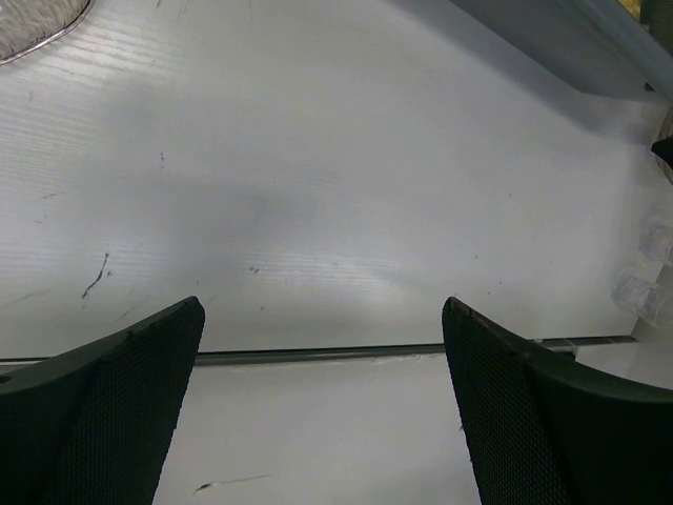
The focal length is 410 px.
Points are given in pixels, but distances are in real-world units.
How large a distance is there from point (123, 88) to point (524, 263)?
47.8cm

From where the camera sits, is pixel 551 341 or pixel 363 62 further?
pixel 551 341

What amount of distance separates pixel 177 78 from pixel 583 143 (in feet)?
1.534

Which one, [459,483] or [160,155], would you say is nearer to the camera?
[160,155]

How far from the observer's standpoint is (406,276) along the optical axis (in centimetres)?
45.1

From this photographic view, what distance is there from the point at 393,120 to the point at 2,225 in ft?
1.032

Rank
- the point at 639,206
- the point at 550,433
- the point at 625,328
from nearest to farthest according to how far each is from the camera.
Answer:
the point at 550,433, the point at 639,206, the point at 625,328

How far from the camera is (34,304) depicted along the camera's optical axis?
303mm

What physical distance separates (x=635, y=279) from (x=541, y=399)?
2.450ft

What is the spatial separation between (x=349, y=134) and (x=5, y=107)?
0.245 metres

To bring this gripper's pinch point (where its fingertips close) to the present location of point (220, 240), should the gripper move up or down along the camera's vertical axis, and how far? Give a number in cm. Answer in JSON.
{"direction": "up", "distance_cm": 3.0}

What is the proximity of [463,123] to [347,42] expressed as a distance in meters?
0.148

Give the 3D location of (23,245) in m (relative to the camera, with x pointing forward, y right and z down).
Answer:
(0.287, -0.220, -0.008)

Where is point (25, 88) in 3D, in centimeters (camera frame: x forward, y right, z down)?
(25.8, -19.6, -10.6)

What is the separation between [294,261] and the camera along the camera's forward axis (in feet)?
1.262

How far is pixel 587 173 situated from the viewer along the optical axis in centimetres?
52.5

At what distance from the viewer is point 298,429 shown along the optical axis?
1.495ft

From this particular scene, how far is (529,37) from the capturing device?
354 millimetres

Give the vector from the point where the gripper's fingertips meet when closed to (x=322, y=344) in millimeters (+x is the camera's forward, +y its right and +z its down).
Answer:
(284, -9, 76)

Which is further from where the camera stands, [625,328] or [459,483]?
[625,328]

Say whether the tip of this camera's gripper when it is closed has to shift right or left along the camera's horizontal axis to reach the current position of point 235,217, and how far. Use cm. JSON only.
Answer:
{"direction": "left", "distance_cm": 7.9}

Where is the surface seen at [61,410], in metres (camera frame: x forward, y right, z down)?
(0.073, -0.049, 0.028)

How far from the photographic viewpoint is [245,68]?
309mm

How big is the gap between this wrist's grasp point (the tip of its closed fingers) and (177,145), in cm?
21.8

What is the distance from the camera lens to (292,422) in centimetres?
44.8

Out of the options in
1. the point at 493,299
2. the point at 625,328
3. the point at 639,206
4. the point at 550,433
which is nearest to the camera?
the point at 550,433

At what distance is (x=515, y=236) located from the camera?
50.6cm
